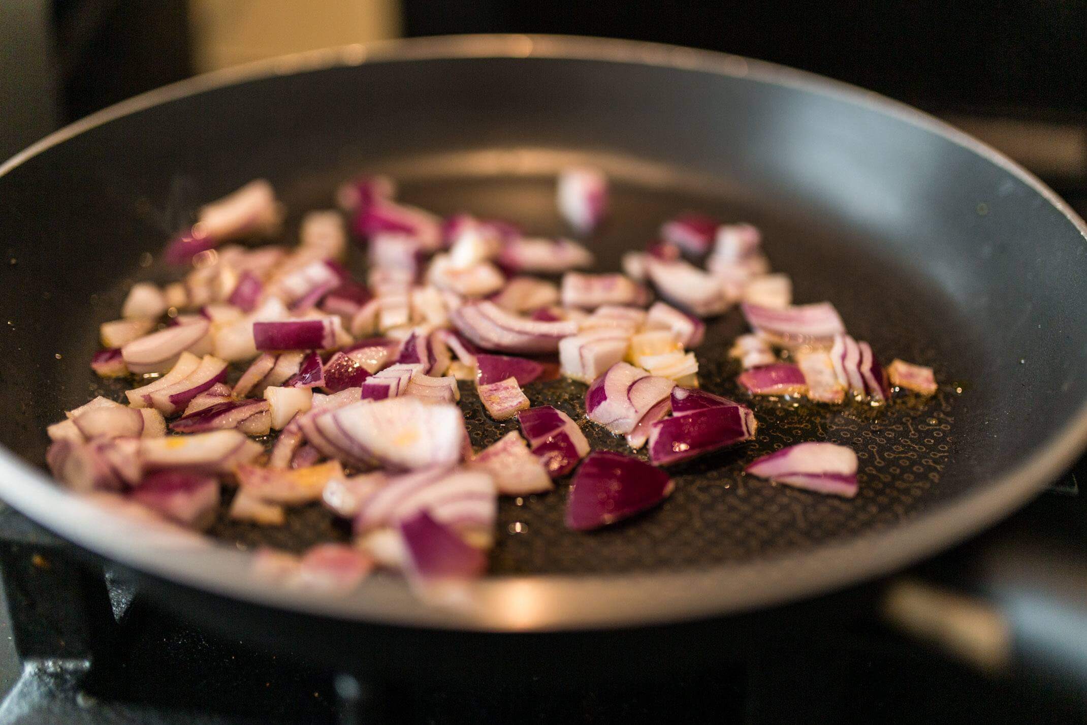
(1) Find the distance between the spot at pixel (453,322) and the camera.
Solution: Approximately 0.272 m
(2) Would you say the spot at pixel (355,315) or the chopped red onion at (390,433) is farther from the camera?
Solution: The spot at pixel (355,315)
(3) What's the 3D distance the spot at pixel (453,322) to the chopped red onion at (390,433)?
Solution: Approximately 0.054 m
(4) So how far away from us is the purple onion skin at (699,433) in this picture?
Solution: Approximately 0.236 m
